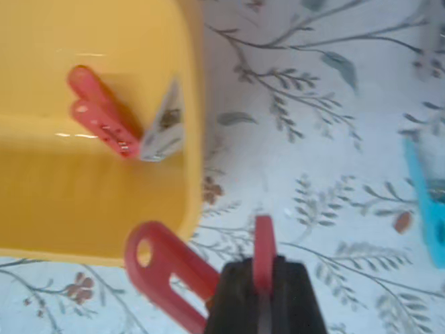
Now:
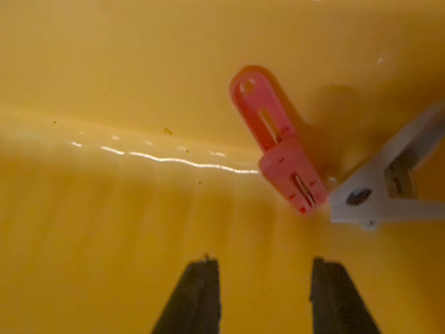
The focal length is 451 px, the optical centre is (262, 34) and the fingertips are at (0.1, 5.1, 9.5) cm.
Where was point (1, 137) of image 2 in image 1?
out of view
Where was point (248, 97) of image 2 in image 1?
[78, 83]
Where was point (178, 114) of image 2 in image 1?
[53, 107]
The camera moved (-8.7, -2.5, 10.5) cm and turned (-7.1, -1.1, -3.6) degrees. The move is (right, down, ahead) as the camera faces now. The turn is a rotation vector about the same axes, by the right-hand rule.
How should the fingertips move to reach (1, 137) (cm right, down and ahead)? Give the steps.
In image 1: out of view, so can't triangulate
Estimated depth ≈ 16.9 cm
Right of the camera ≈ -9.8 cm
Down from the camera ≈ 3.6 cm
Offset = (right, down, depth) − fingertips = (-9.8, 3.6, 16.9) − (0.1, 5.1, 9.5) = (-9.9, -1.5, 7.4) cm
Between the fingers? no
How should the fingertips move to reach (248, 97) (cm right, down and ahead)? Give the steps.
In image 1: (78, 83)
Lens distortion: small
Without the rotation = (78, 83) rotated by (7.1, 1.1, 3.6) degrees = (88, 16)
Parallax in x = 88 − 248 = -160 px
Pixels from centre = 88 − 262 = -174 px
Depth = (focal length × move right − pixels from centre × move ahead) ÷ parallax = (451 × (-8.7) − (-174) × 10.5) ÷ (-160) = (-3923.7 − (-1827)) ÷ (-160) = -2096.7 ÷ (-160) = 13.1 cm
Right of the camera = (x − centre x) × depth ÷ focal length = (248 − 262) × 13.1 ÷ 451 = -0.4 cm
Down from the camera = (y − centre y) × depth ÷ focal length = (97 − 34) × 13.1 ÷ 451 = 1.8 cm
Offset = (right, down, depth) − fingertips = (-0.4, 1.8, 13.1) − (0.1, 5.1, 9.5) = (-0.5, -3.3, 3.6) cm
Between the fingers? no
